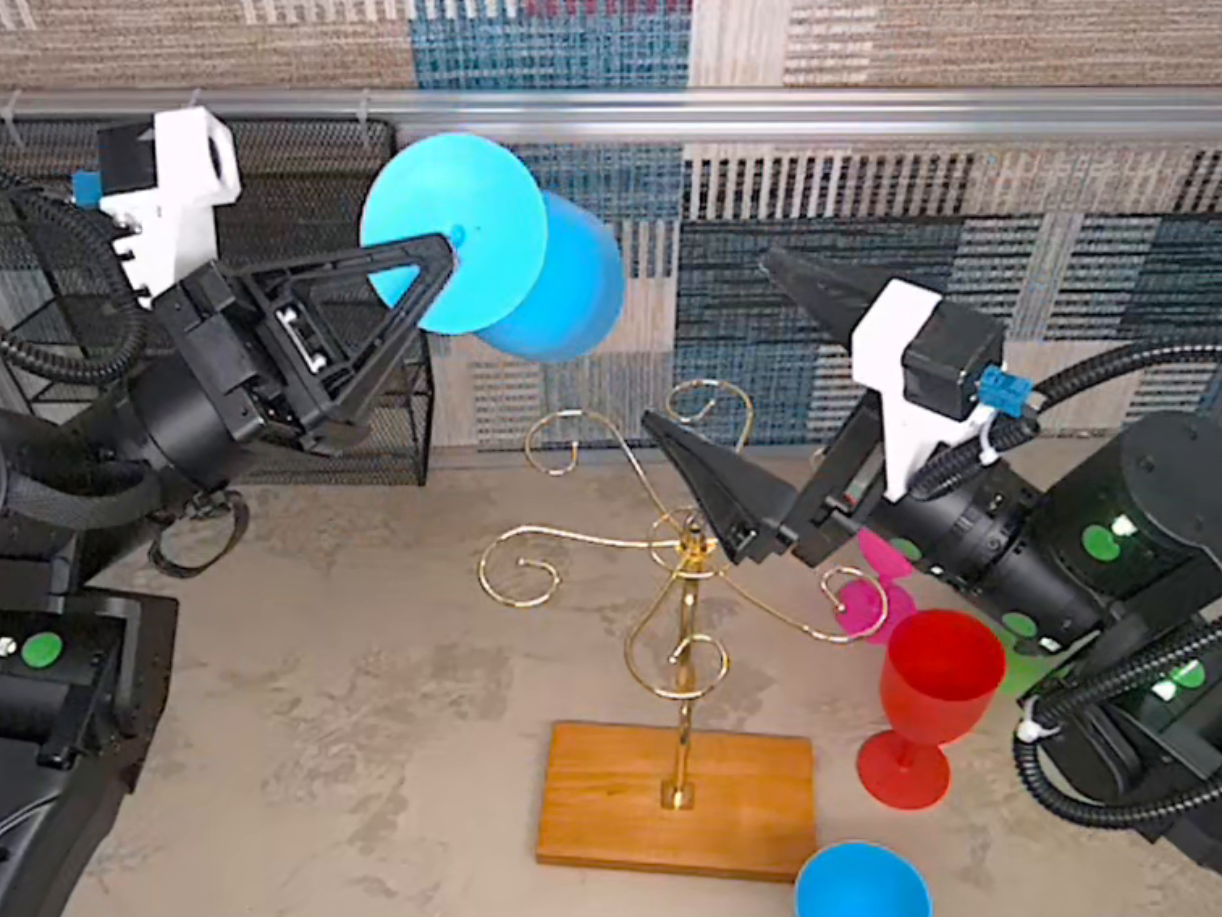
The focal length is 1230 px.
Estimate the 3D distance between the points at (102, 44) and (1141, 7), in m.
0.783
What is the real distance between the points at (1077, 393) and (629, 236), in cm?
69.3
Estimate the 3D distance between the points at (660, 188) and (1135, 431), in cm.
66.6
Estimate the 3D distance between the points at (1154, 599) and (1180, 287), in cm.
79.3
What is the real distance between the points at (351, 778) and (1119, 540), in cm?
69.8
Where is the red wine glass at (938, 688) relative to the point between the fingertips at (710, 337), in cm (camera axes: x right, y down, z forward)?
18.9, 18.4, 30.9
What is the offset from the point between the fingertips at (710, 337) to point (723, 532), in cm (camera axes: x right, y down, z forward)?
0.6, 8.7, -0.1
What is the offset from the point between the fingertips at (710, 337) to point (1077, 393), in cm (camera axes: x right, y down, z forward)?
12.2, 4.0, -10.3
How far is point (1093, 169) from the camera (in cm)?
103.4
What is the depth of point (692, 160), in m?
1.027
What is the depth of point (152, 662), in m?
0.494
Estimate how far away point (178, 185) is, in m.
0.477
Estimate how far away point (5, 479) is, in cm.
39.9
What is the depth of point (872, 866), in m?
0.769
